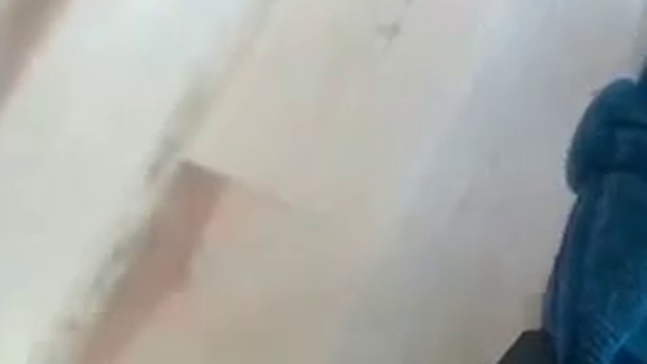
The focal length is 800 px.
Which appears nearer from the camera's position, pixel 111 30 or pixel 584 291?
pixel 584 291

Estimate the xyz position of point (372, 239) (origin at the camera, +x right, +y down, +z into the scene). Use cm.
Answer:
(1.0, 1.2, 16.7)

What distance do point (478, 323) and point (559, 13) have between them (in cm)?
7.2

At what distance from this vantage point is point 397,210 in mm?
168

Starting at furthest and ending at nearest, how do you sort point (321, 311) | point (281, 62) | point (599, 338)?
1. point (281, 62)
2. point (321, 311)
3. point (599, 338)

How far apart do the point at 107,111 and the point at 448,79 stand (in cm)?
7.6

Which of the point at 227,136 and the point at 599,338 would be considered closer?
the point at 599,338

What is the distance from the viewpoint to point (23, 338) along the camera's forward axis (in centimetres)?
17.7

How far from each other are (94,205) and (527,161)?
0.304 feet

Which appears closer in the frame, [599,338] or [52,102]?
[599,338]

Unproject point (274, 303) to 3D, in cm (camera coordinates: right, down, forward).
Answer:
(-0.9, 2.5, 16.7)

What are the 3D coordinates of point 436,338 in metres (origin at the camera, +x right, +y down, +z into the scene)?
(0.022, 0.031, 0.157)

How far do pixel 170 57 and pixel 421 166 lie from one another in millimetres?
63

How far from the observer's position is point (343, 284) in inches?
6.49

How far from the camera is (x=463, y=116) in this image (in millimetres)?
171

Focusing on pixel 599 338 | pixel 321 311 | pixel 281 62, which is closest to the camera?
pixel 599 338

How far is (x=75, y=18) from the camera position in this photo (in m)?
0.200

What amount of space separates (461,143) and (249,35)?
0.180ft

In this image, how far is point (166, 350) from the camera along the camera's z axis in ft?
0.554

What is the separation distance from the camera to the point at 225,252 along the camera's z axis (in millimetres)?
173

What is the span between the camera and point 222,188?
0.178 meters

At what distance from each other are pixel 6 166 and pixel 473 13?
0.107 m

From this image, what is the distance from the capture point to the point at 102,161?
0.612ft
